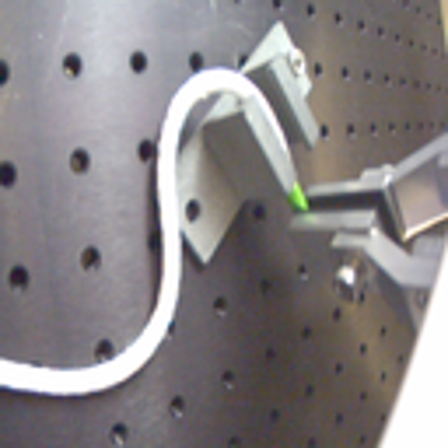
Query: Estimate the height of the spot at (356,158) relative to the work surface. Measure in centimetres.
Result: about 0.0cm
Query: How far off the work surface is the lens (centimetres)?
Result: about 12.0cm
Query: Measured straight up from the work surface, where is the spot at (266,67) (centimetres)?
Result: about 2.4cm
